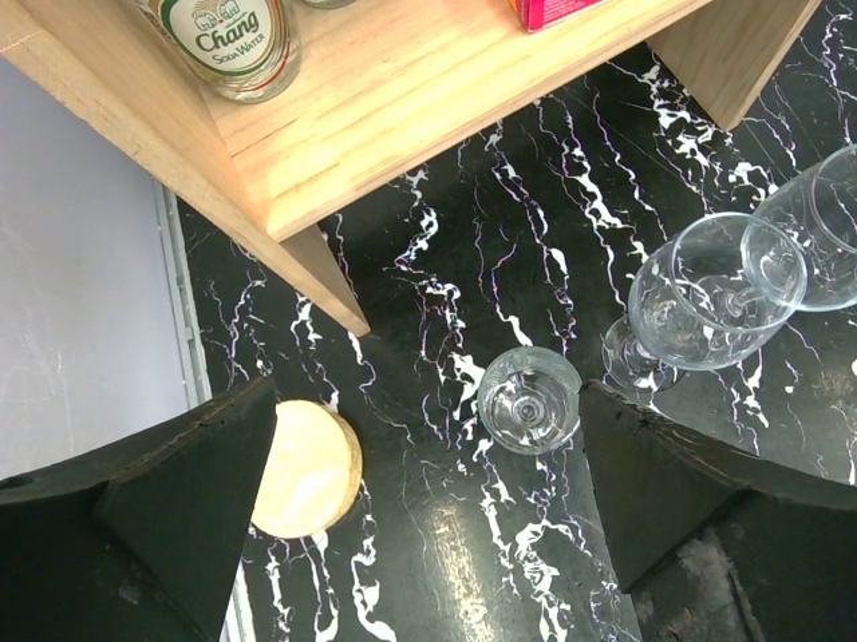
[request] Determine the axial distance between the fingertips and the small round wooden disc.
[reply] approximately 10.0 cm
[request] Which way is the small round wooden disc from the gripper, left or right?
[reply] left
